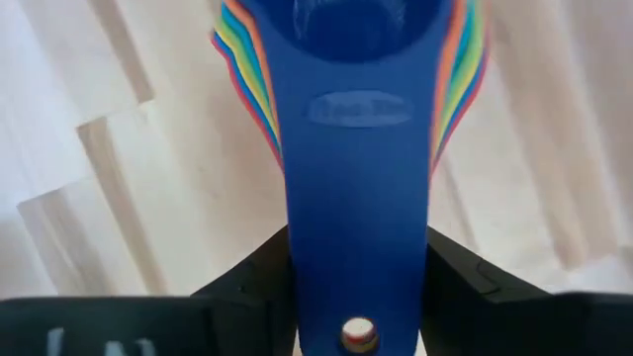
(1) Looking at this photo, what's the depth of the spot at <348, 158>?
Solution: Depth: 74 mm.
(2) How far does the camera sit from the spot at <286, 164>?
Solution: Somewhere near 74 mm.
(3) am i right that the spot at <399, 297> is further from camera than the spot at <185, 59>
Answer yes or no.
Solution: no
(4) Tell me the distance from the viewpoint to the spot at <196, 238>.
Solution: The depth is 169 mm.
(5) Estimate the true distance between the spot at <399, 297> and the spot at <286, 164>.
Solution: That's roughly 44 mm.
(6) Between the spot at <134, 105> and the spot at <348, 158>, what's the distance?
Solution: Looks like 140 mm.
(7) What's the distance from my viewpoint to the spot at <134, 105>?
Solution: Maybe 164 mm.
